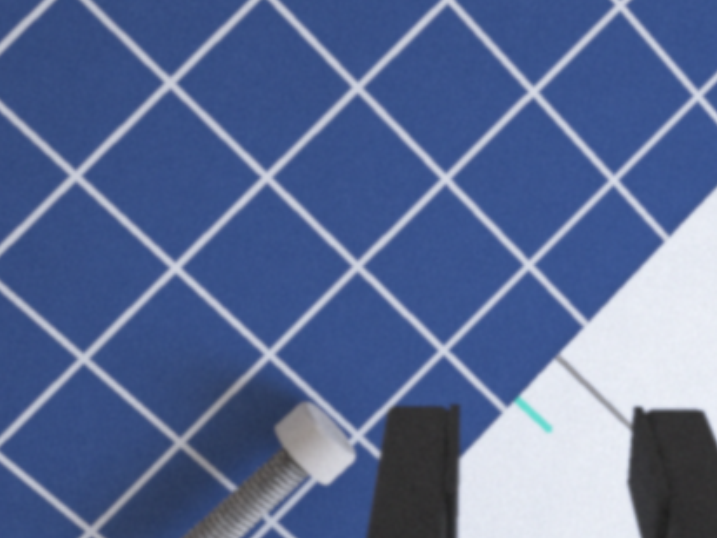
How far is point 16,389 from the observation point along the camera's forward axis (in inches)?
7.77

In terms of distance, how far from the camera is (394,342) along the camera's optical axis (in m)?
0.201

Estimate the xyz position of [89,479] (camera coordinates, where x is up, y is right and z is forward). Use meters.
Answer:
(-0.041, -0.052, 0.201)

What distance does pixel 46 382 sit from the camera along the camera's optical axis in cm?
19.7

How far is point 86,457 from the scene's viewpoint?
0.656 ft

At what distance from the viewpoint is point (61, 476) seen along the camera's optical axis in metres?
0.200

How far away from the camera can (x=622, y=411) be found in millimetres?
206

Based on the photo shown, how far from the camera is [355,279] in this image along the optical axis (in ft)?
0.651

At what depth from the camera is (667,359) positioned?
0.205 metres
